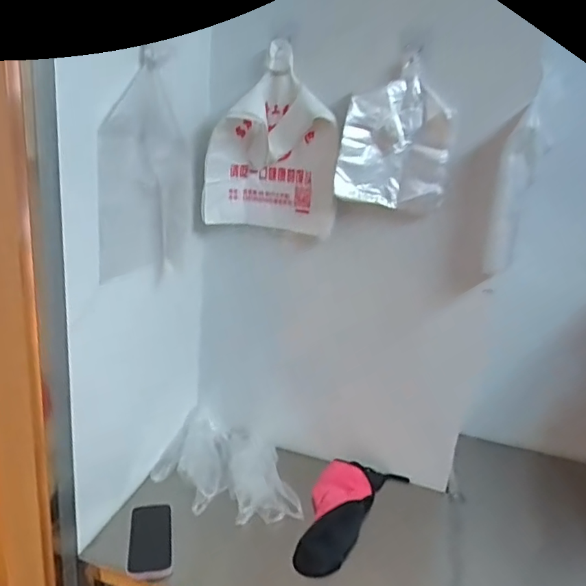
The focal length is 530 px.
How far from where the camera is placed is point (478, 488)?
112.6 cm

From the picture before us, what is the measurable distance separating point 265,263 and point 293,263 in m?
0.07

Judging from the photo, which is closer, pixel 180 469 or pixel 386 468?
pixel 180 469

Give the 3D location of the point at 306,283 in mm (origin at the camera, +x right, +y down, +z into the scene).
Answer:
(29, -20, 1140)

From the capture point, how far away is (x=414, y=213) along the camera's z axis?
944 mm

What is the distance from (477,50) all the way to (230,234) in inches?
23.20

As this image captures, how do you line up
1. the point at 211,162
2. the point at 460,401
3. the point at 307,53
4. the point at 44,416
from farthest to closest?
the point at 460,401 > the point at 307,53 > the point at 211,162 > the point at 44,416

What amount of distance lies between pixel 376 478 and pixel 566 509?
404mm

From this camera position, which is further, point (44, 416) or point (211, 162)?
point (211, 162)

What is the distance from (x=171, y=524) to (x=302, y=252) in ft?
1.92

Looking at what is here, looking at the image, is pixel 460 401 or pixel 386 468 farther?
pixel 460 401

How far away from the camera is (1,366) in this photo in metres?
0.71

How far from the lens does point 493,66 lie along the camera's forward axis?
34.19 inches

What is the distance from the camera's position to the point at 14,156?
0.61 m

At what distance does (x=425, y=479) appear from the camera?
1.17m

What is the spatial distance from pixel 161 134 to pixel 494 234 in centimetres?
56.2

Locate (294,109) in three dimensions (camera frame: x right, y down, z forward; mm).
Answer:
(2, -325, 934)

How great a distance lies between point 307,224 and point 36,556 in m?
0.72

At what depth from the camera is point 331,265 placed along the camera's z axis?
1.09 m

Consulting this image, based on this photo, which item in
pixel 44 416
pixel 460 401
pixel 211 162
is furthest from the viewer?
pixel 460 401

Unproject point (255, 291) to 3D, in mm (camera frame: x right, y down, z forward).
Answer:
(-85, -4, 1205)

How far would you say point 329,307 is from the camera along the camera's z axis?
1.14m

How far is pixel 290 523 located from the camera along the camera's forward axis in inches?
39.10
